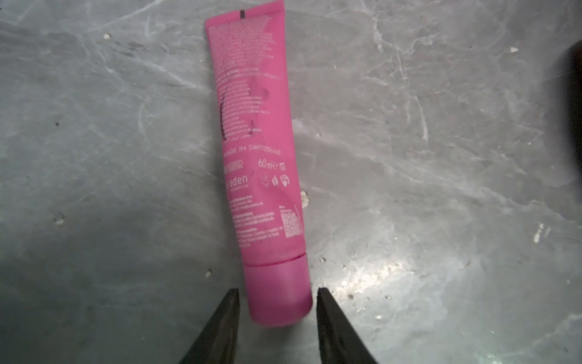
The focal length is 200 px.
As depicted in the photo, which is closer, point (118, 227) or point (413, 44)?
point (118, 227)

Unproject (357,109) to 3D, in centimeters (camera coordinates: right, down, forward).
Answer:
(4.5, -4.1, 12.2)

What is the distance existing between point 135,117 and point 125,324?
97 mm

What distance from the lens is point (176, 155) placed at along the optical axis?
0.109m

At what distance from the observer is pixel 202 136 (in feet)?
0.365

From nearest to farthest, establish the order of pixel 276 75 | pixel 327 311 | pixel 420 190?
pixel 327 311
pixel 276 75
pixel 420 190

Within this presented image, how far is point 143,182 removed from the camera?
4.16 inches

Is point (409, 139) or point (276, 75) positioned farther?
point (409, 139)

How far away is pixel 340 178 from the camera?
11.6 cm

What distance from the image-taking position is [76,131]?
0.347 feet

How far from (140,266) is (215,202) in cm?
4.6

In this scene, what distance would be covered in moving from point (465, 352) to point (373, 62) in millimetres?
163

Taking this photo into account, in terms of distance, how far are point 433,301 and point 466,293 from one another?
2.1cm

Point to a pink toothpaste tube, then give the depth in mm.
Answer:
(258, 157), 90 mm

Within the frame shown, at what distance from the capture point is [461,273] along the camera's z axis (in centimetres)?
11.5

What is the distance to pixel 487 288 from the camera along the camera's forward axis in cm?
11.5

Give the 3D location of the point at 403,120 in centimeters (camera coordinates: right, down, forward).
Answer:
(7.3, -3.6, 12.4)

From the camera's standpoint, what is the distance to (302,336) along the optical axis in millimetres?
103
